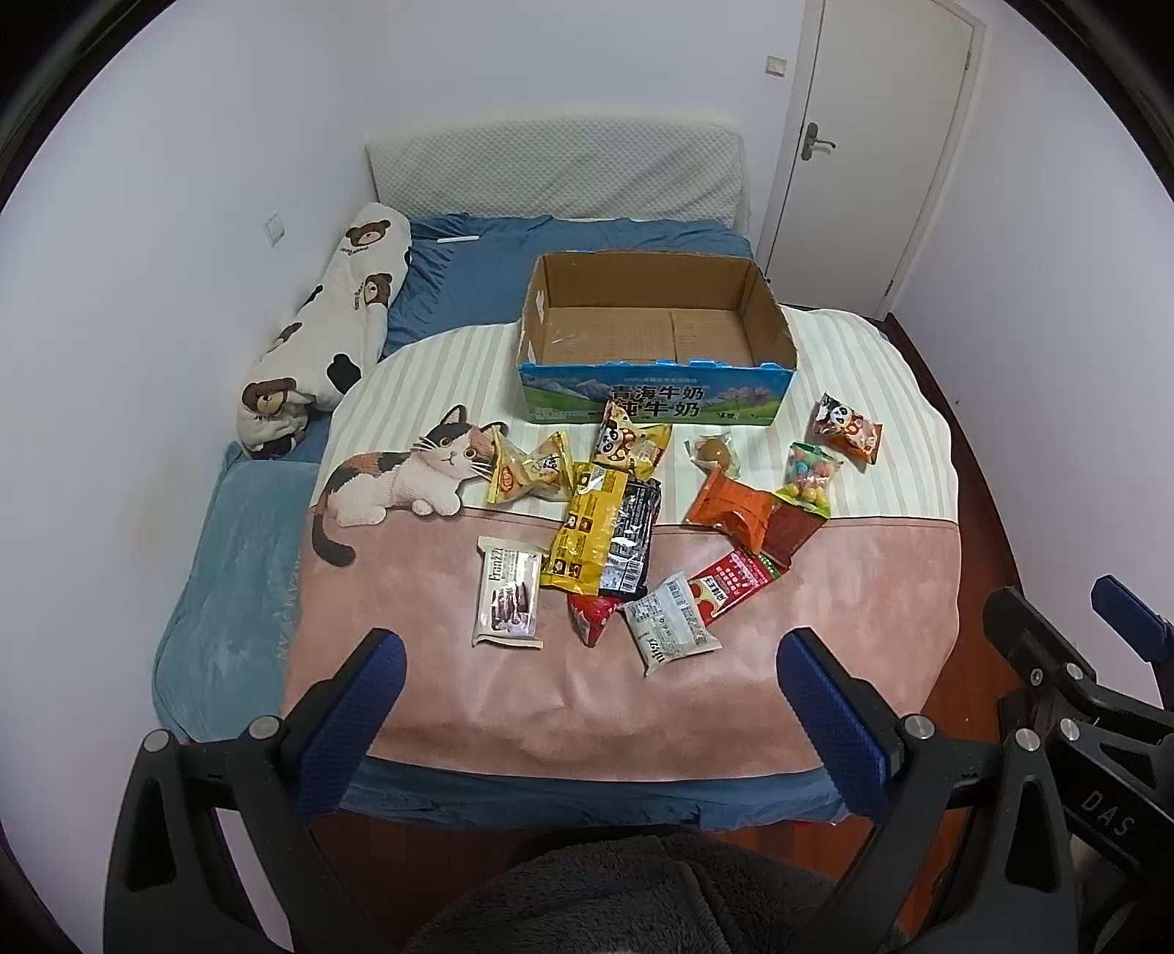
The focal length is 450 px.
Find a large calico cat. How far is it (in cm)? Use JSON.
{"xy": [422, 478], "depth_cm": 48.8}
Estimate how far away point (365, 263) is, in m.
1.240
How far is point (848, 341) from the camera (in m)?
0.598
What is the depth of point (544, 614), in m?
0.431
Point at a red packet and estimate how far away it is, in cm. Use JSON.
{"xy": [739, 574], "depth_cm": 43.7}
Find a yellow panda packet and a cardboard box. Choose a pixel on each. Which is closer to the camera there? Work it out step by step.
Yellow panda packet: at (577, 561), depth ≈ 44.4 cm
Cardboard box: at (679, 336), depth ≈ 61.4 cm
Depths: 44.4 < 61.4
Answer: yellow panda packet
